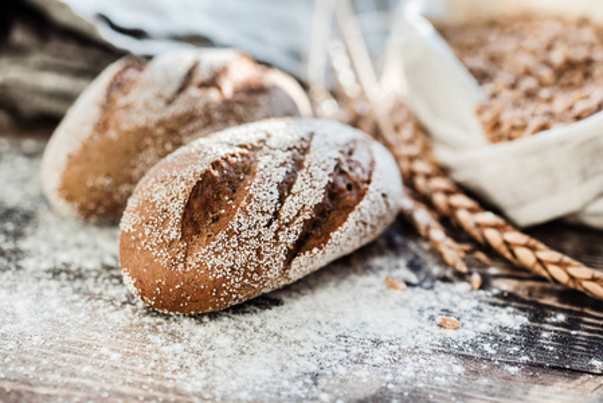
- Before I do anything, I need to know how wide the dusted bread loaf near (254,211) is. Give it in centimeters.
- approximately 7.5 cm
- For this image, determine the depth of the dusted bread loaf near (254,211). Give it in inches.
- approximately 14.0 in
